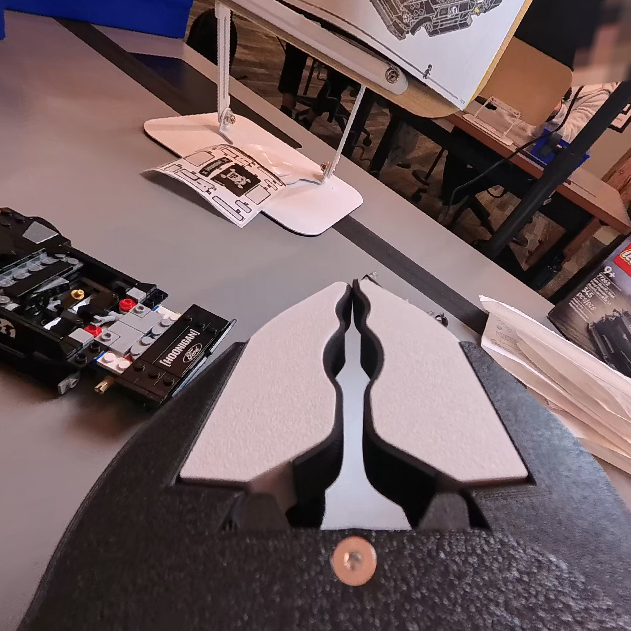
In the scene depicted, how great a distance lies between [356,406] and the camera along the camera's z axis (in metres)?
0.253

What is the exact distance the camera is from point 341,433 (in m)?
0.075

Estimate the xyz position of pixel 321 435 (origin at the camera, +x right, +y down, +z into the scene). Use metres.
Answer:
(0.002, 0.024, 0.072)

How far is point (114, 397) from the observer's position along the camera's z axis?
206 mm

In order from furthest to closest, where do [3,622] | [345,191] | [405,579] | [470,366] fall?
[345,191] > [3,622] > [470,366] > [405,579]

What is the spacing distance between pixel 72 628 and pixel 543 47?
173.2 centimetres

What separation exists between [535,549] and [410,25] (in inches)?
13.63

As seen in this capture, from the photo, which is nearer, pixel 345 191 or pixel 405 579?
pixel 405 579

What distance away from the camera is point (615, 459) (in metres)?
0.296

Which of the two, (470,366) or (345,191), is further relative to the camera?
(345,191)

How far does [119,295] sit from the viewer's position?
0.223 metres

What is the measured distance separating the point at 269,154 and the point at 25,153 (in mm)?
226

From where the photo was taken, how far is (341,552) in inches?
2.03

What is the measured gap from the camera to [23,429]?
0.604 ft

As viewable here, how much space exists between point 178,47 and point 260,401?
0.741m

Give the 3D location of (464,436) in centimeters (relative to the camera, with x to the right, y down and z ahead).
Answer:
(3.0, 2.4, 6.9)

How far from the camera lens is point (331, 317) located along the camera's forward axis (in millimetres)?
106

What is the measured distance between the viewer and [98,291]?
0.233 metres

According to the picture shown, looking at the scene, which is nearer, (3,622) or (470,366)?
(470,366)

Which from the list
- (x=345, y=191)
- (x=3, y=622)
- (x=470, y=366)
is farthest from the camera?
(x=345, y=191)

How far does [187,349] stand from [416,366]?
0.154m

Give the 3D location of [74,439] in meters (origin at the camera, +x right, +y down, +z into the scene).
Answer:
(-0.113, 0.059, 0.188)

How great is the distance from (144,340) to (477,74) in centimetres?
32.9
